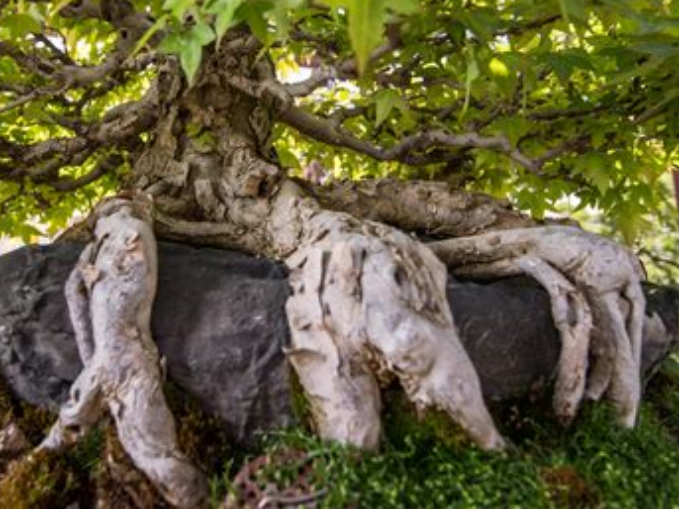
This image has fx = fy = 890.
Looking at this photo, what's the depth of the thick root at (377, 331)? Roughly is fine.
49cm
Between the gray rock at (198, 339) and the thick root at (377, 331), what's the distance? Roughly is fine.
12cm
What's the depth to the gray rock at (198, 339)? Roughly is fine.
54cm
